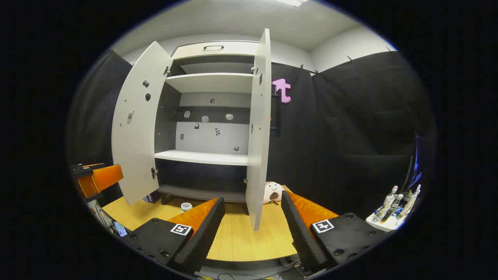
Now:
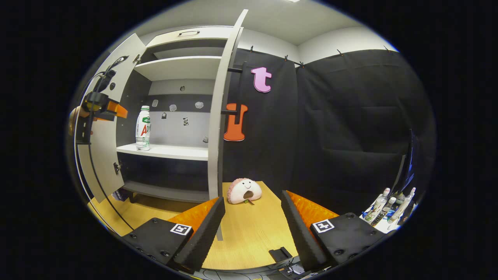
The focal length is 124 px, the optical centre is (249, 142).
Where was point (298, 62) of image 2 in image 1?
[313, 71]
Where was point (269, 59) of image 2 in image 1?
[286, 69]
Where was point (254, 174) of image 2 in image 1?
[280, 178]
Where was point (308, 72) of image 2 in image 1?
[323, 80]
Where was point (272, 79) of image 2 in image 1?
[291, 90]
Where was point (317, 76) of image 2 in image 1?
[332, 84]
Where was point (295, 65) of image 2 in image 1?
[311, 74]
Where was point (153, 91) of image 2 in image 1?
[183, 103]
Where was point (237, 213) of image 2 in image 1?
[264, 212]
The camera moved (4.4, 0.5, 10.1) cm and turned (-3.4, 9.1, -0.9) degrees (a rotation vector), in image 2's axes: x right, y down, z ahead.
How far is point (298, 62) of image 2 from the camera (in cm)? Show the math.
In image 1: (313, 71)
Lens distortion: too large to triangulate
Estimated depth ≈ 110.3 cm
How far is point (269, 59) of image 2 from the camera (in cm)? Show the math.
In image 1: (286, 69)
Lens distortion: too large to triangulate
Estimated depth ≈ 98.1 cm
